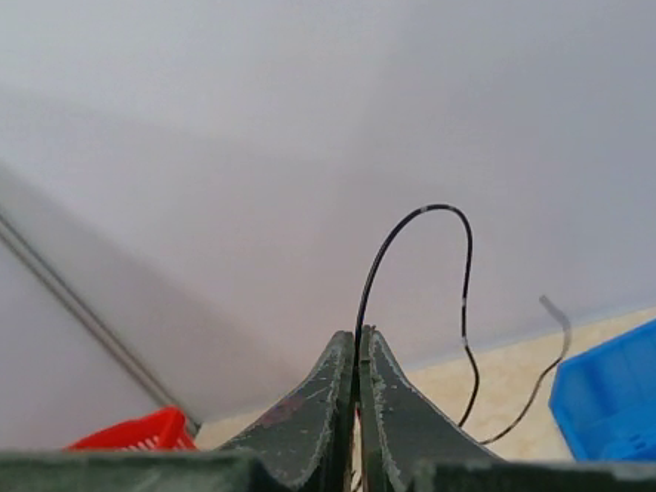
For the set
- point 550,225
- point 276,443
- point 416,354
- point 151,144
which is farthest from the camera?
point 416,354

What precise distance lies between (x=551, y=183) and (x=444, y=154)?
15.6cm

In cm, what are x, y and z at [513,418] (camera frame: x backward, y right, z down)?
(-81.6, 26.9, 25.0)

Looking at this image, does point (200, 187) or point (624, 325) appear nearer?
point (624, 325)

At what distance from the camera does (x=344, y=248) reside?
950mm

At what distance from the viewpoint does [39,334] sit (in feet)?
3.590

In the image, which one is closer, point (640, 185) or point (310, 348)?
point (640, 185)

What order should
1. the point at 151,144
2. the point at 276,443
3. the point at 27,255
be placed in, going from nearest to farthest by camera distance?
the point at 276,443, the point at 151,144, the point at 27,255

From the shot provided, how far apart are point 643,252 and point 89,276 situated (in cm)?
96.8

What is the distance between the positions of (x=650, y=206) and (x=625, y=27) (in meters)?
0.252

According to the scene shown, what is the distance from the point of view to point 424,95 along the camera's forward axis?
30.72 inches

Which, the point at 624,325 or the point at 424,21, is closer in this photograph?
the point at 424,21

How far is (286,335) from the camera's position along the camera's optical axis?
1.092 metres

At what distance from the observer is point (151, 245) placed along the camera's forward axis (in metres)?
1.051

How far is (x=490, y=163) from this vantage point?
80.8 cm

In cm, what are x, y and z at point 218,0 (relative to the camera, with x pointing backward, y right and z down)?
(-78.3, -14.3, -32.3)

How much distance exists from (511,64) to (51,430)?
970mm

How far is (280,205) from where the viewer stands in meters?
0.936

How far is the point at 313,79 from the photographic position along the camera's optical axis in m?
0.808

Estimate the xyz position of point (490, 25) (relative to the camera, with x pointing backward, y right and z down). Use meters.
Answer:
(-0.709, 0.202, -0.272)

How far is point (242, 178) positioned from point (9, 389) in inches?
21.36

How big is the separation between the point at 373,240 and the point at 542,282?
0.900 ft

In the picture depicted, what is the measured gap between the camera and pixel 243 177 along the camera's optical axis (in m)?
0.924
